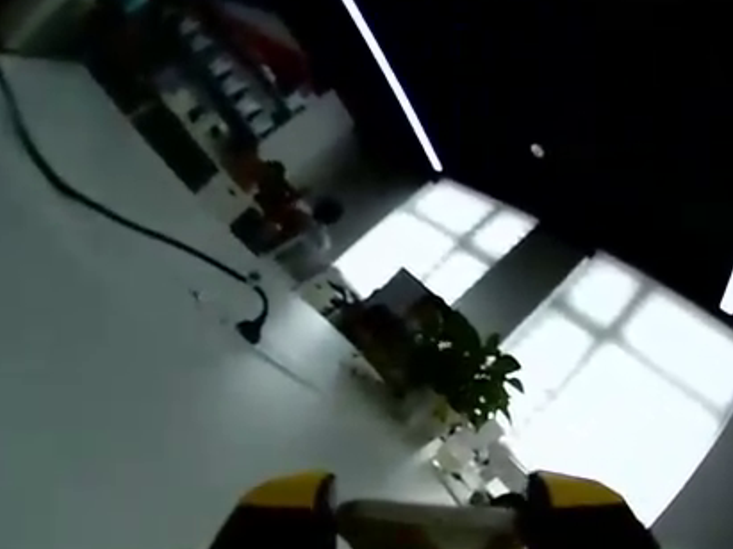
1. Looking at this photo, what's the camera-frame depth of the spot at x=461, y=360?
About 0.98 m.
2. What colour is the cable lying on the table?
Black
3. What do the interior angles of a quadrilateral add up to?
The interior angles of a quadrilateral add up to 360 degrees.
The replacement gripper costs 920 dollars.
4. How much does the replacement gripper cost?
The replacement gripper costs 920 dollars.
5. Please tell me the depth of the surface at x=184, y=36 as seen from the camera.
About 3.39 m.
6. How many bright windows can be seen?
Two windows
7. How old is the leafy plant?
I can't tell the plant's age from a photo.
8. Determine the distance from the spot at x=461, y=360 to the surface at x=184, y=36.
About 4.66 m.
